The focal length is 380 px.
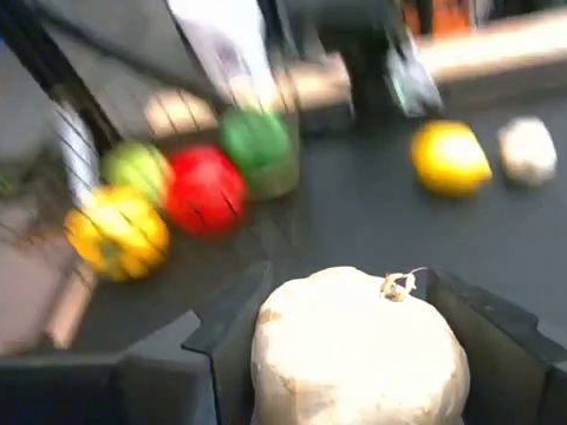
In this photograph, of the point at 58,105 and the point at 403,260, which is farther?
the point at 58,105

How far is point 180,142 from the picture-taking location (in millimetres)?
551

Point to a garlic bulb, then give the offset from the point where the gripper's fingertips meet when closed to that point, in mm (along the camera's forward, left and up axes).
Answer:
(359, 347), offset (-37, 7, -6)

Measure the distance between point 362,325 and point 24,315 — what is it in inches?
18.00

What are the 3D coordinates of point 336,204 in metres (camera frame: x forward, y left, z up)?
(0.407, -0.057, 0.008)

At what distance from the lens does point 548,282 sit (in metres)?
0.28

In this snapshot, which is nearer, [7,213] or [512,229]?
[512,229]

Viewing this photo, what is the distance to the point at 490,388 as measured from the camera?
0.07 metres

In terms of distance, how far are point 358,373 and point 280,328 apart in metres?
0.02

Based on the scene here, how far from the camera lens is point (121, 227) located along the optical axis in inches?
15.05

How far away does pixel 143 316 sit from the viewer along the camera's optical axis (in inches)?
14.91

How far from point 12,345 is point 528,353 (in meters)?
0.47

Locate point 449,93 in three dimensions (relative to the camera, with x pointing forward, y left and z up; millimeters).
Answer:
(460, -208, 149)

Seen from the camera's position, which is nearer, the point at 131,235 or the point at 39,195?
the point at 131,235

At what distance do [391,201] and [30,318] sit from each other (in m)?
0.39

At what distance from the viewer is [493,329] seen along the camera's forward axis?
6.9 cm

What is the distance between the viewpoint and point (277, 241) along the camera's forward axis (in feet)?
1.29

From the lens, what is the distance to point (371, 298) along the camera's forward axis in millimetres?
82
